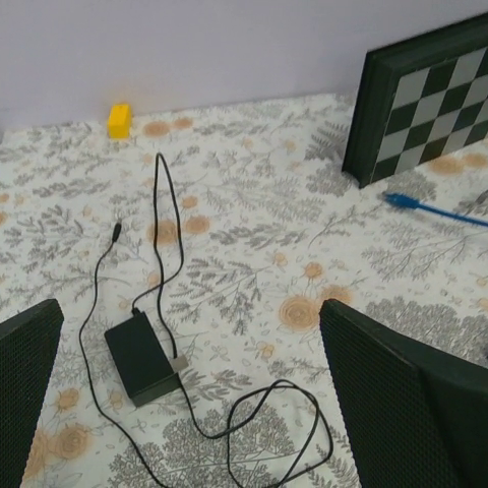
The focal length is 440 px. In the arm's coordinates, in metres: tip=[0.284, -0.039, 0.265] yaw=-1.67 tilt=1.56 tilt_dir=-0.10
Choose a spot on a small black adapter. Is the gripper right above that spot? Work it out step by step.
Small black adapter: at (149, 378)
Spot straight below the gripper: (224, 476)
Error right in the image ≈ -0.059 m
Error up in the image ≈ 0.069 m
Image right, in the arm's axes = (cos(yaw), sin(yaw)) = (cos(-1.67), sin(-1.67)) = (-0.099, -0.995)
Image up, in the arm's axes = (-sin(yaw), cos(yaw)) = (0.995, -0.099)
Move = error right × image right + error up × image up = -0.059 × (-0.099, -0.995) + 0.069 × (0.995, -0.099) = (0.074, 0.052) m
Goal = tip + move = (0.284, -0.039) + (0.074, 0.052) = (0.358, 0.013) m
Length of the move = √(0.074² + 0.052²) = 0.090 m
Lined up (within 0.02 m)? 0.090 ≥ 0.02, so no
